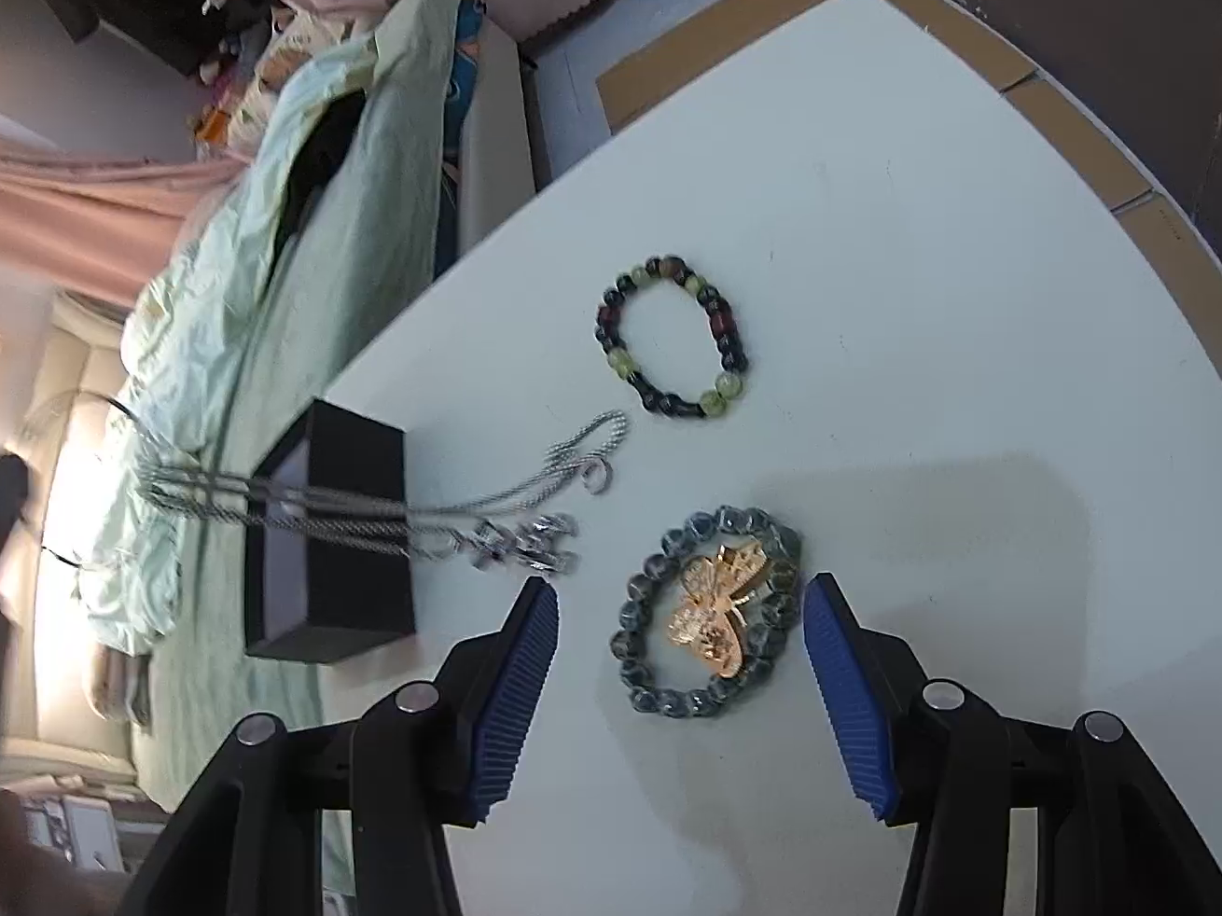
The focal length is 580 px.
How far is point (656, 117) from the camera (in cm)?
25.4
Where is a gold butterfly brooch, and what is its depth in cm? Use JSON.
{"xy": [719, 583], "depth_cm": 17.0}
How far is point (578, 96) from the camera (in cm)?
117.4
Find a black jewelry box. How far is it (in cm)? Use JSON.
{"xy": [320, 600], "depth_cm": 21.2}
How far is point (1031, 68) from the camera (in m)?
0.583
